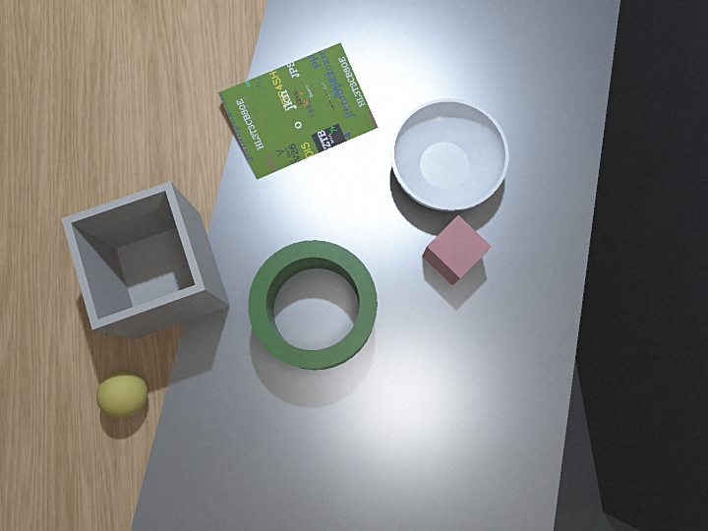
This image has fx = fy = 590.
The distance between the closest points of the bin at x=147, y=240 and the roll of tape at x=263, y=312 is 25 mm.
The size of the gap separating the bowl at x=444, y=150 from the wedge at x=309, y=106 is 30 mm.
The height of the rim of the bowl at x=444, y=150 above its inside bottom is 30 mm.
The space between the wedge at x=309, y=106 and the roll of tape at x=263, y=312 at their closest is 82 mm.
